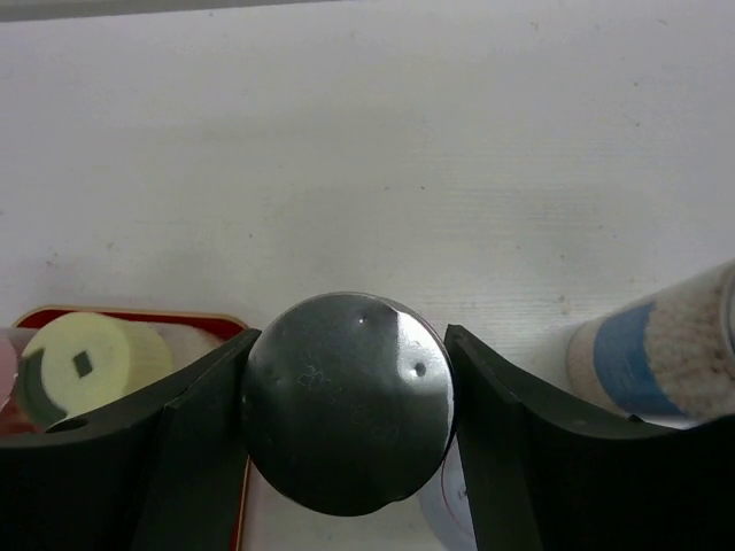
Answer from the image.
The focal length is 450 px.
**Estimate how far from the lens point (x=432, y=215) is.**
~29.7 centimeters

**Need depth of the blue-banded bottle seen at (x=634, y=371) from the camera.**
~18.7 centimeters

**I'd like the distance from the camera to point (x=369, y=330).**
~11.3 centimeters

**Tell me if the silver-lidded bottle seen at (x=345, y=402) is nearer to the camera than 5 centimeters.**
No

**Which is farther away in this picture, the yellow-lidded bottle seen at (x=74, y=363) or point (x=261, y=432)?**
The yellow-lidded bottle seen at (x=74, y=363)

